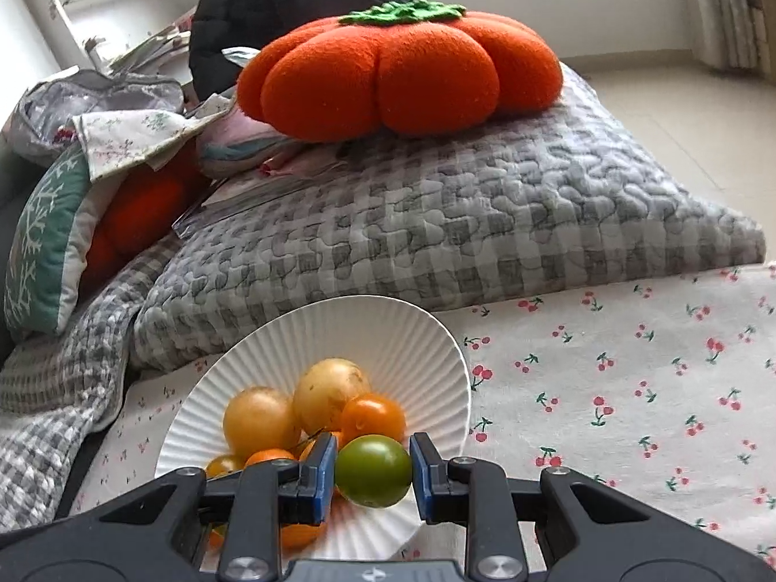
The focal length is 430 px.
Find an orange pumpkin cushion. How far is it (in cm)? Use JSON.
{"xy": [419, 67], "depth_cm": 30.7}
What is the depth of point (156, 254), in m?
0.534
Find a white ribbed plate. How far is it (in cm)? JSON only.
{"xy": [412, 361], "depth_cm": 24.9}
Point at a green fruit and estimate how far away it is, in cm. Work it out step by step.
Pixel: (374, 465)
Edges: (371, 506), (375, 435)
Size in the image = √((375 − 371)² + (506 − 435)²) = 71 px
Physical size ≈ 2.3 cm
Depth = focal length × physical size ÷ size in the image = 430 × 2.3 ÷ 71 = 13.9 cm
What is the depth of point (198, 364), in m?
0.399
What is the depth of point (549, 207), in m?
0.265
